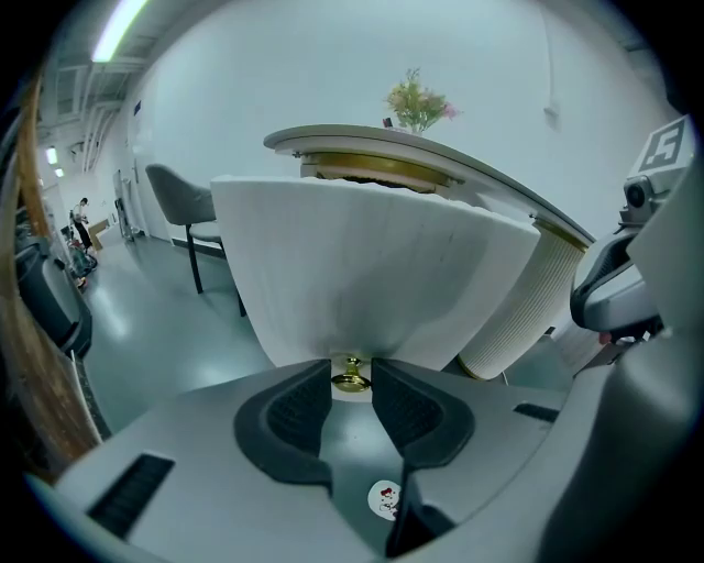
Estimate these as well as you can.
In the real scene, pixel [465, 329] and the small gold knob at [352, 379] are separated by 0.09 meters, point to point.
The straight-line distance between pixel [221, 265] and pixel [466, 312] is 1.59 meters.
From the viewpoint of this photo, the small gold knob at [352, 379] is 0.10 meters away.
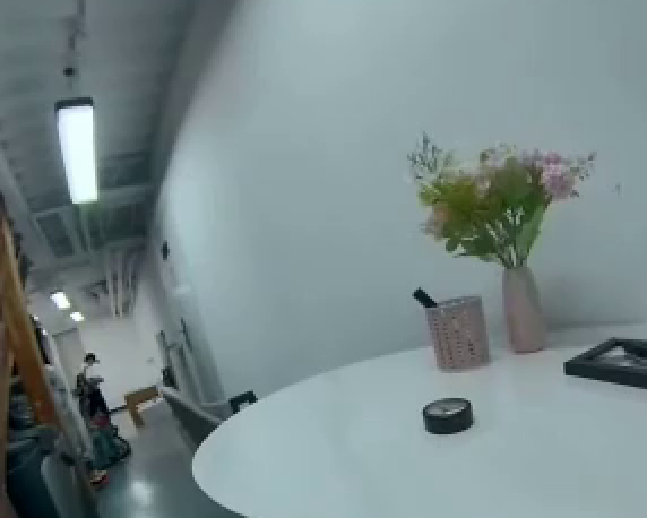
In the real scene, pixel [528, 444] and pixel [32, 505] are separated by 2.01 meters, point to point.
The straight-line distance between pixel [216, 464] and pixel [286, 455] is 0.10 meters.
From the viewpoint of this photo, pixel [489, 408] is 0.33 meters away.
